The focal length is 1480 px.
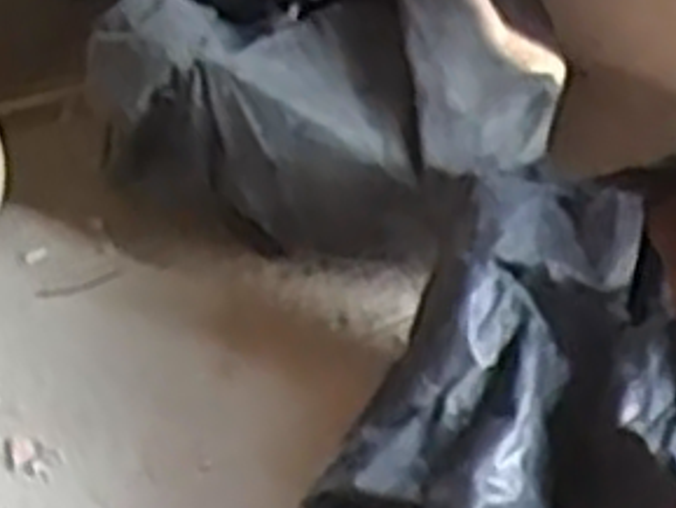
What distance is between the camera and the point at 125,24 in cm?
81.4

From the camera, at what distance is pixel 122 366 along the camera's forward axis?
795 millimetres

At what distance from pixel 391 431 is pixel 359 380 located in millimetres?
160

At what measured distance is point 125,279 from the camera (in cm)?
84.8

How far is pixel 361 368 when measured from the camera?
2.635 ft

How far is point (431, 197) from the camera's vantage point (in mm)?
756

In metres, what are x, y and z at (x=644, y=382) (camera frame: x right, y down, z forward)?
(0.126, 0.053, 0.631)

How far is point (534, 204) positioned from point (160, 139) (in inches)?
9.40

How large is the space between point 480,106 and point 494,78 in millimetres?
29

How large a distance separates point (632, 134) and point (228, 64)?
0.989 feet

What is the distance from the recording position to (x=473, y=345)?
2.143ft

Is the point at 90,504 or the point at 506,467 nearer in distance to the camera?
the point at 506,467

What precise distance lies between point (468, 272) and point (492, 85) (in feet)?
0.592

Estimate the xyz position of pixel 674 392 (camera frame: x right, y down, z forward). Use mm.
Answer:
(139, 57, 633)

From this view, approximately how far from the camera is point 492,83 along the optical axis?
2.633ft

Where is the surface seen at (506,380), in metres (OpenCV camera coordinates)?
(0.073, 0.055, 0.663)

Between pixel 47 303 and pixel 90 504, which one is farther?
pixel 47 303

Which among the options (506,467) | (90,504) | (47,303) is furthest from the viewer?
(47,303)

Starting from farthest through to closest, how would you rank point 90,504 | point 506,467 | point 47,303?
1. point 47,303
2. point 90,504
3. point 506,467

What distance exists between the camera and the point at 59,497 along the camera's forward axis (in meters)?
0.719

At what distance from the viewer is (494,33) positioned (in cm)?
81.6

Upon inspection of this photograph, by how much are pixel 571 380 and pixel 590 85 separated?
0.345m
